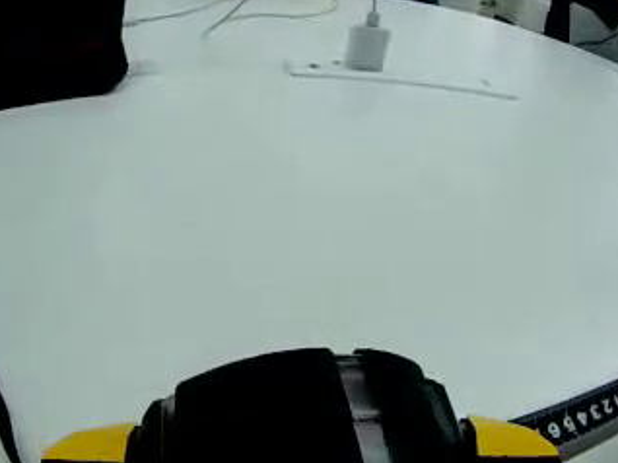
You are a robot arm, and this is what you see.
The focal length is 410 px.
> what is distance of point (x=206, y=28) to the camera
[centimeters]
Somewhere near 54.7 cm.
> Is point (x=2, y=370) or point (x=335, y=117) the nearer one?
Point (x=2, y=370), it seems.
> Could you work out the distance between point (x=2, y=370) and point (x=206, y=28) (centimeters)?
Roughly 54.1 cm.
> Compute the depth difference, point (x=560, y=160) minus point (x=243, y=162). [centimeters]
It's 8.0 cm deeper.
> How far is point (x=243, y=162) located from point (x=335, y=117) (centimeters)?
~11.0 cm
